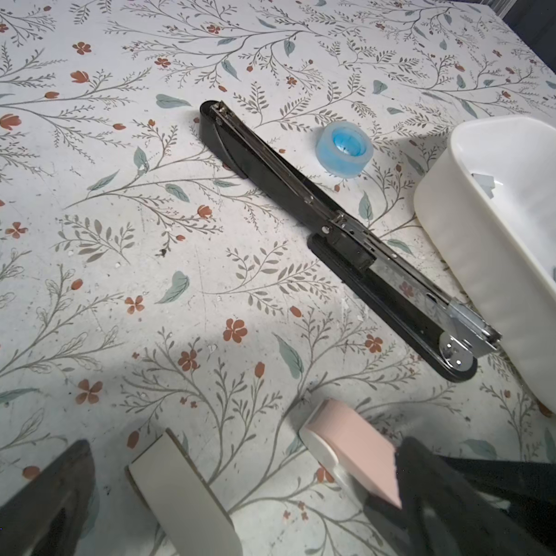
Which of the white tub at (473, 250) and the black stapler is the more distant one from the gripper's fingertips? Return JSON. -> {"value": "white tub"}
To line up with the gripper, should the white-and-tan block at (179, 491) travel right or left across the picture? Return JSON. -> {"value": "right"}
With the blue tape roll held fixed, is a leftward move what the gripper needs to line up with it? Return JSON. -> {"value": false}
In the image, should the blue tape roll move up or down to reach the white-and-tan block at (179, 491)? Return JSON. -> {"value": "down"}
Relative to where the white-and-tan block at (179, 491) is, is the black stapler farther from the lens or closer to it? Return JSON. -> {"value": "farther"}
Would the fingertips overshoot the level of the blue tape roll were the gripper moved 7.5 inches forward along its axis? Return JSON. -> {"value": false}
